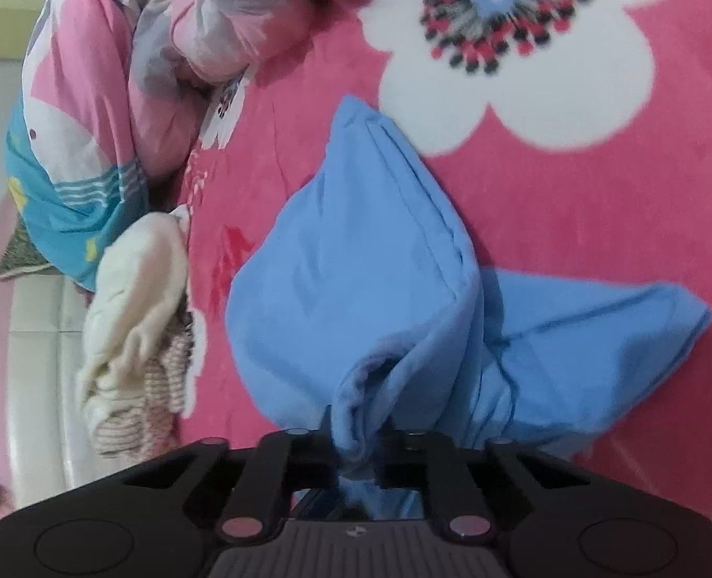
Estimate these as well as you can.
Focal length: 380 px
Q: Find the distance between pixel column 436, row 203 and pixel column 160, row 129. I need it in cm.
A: Approximately 54 centimetres.
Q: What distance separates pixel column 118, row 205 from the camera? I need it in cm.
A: That's 60 centimetres.
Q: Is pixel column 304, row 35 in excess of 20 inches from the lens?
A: no
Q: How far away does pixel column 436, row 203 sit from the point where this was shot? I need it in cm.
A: Maybe 21 centimetres.
